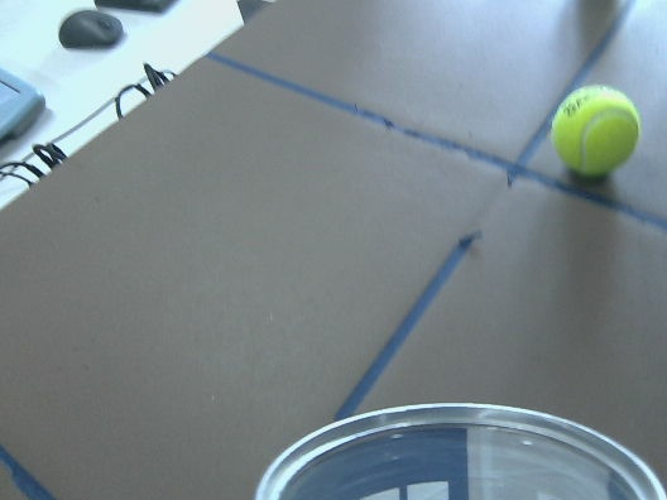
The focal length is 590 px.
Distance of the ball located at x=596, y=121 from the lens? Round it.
~0.46 m.

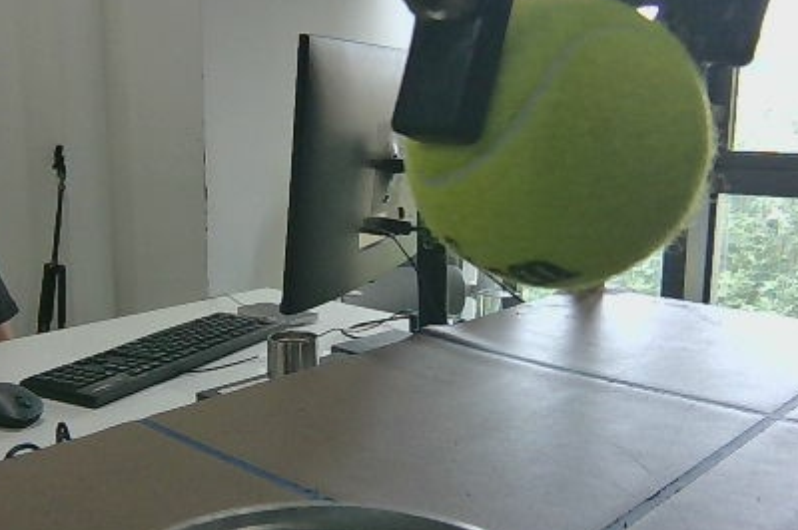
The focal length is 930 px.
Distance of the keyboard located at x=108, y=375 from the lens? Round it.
~1.24 m.

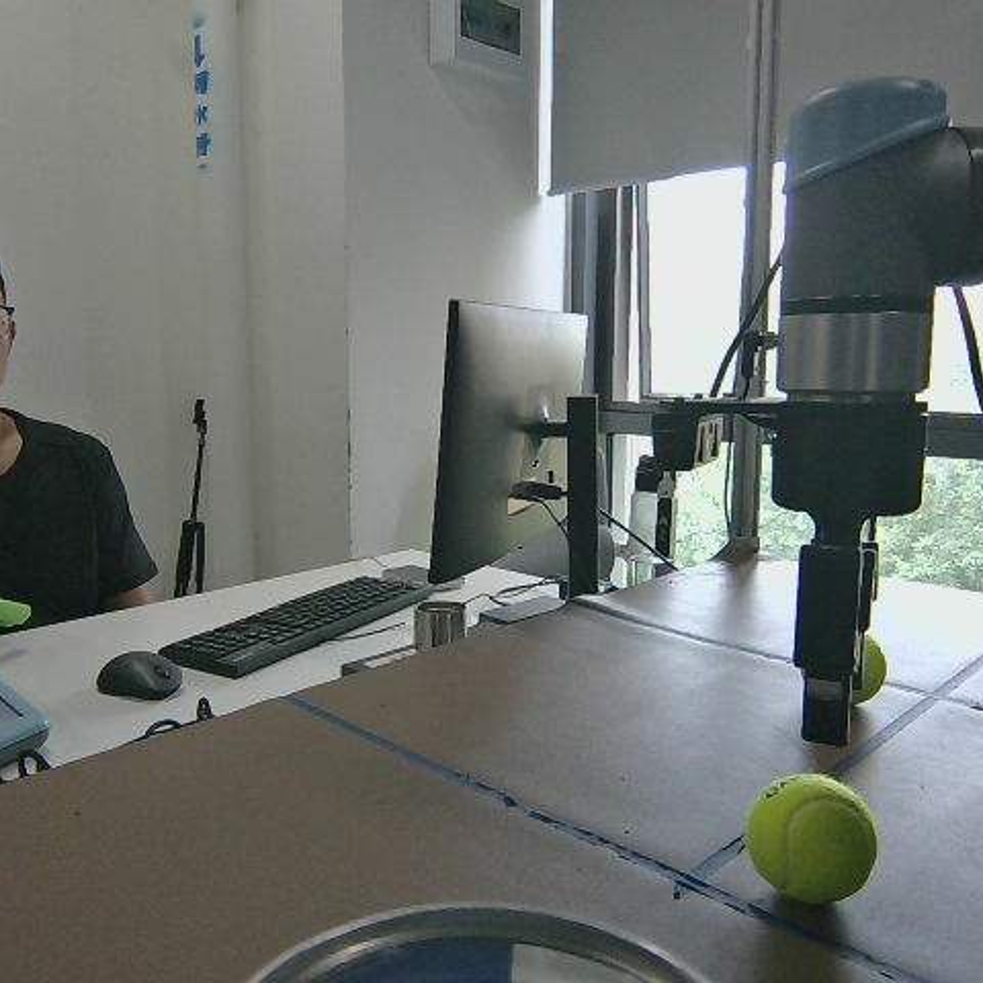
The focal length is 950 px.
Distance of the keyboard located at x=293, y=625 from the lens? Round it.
~1.31 m.

